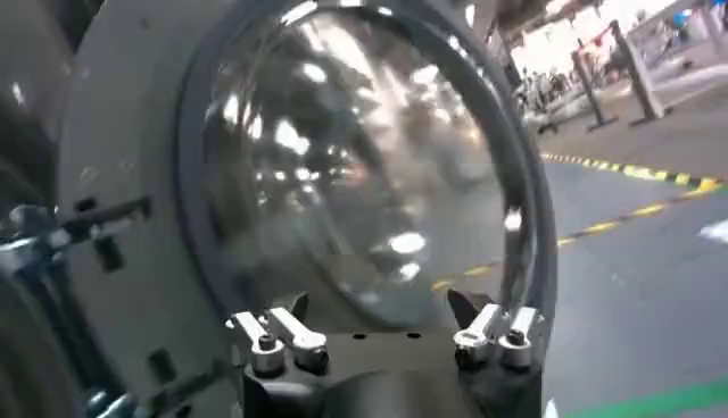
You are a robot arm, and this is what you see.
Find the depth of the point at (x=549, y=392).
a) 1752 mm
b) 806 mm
b)
